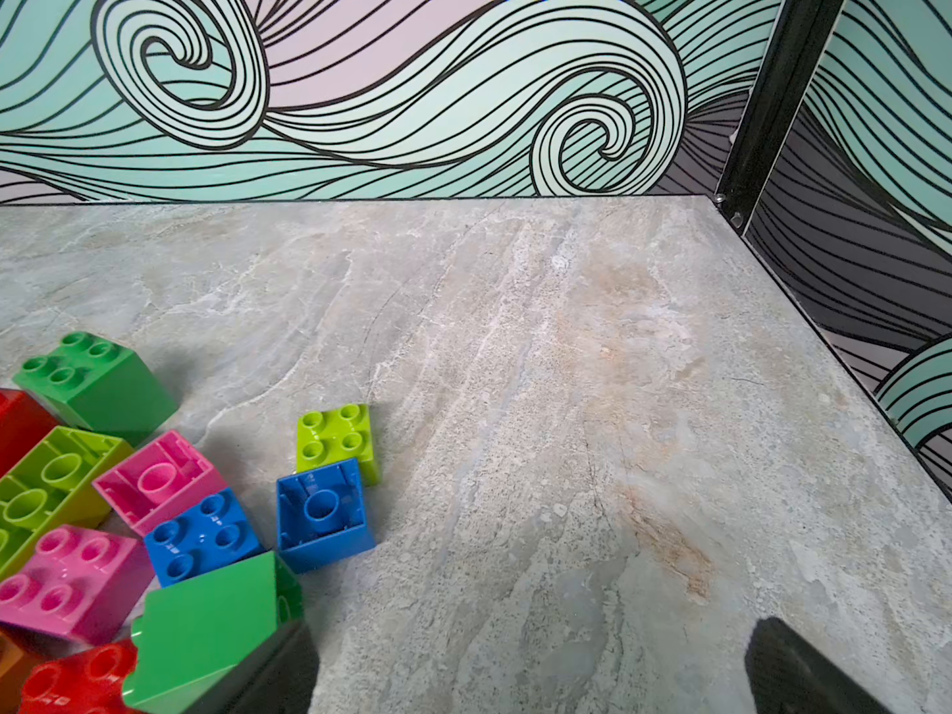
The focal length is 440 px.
[request] what's the forward distance to the green brick located at (205, 630) from the fingertips along the approach axis
Give it in meters.
[reply] 0.030
[request] what's the forward distance to the long lime brick located at (14, 508) from the fingertips along the approach axis
Give it in meters.
[reply] 0.073
[request] For alignment with the green brick located at (205, 630), what lateral step should the arm take? Give it in meters. Positive means right.
[reply] -0.101
[request] Is the target, the long lime brick located at (14, 508), left or right of where the fingers are?
[reply] left
